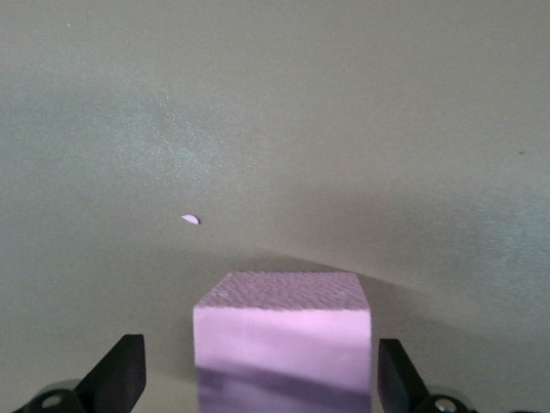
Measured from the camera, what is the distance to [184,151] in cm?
19.3

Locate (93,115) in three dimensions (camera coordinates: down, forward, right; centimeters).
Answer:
(-4.5, 19.8, -9.0)

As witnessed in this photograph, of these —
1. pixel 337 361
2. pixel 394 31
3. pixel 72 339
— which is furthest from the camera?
pixel 72 339

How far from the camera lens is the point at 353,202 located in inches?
7.26

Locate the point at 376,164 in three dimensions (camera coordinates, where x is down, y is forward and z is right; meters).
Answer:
(-0.019, 0.182, 0.047)

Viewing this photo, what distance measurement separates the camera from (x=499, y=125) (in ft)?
0.572

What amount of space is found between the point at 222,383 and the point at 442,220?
118mm

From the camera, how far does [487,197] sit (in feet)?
0.580

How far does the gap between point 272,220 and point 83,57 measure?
123 mm

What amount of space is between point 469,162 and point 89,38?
7.51 inches

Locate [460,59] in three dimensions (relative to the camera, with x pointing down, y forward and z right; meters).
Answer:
(-0.066, 0.175, 0.083)

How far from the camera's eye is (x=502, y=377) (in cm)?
18.0

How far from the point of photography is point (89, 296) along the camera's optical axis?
0.669 ft

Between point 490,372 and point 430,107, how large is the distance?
126 millimetres

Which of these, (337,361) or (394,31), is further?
(394,31)

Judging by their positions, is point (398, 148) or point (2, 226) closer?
point (398, 148)

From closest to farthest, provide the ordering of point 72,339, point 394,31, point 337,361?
point 337,361 < point 394,31 < point 72,339

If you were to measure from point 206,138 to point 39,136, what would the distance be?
87mm

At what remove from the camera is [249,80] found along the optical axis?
7.38 inches

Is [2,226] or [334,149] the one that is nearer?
[334,149]

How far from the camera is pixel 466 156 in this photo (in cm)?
17.7

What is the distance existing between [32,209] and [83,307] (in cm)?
5.7

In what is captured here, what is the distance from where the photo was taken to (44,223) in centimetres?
20.5
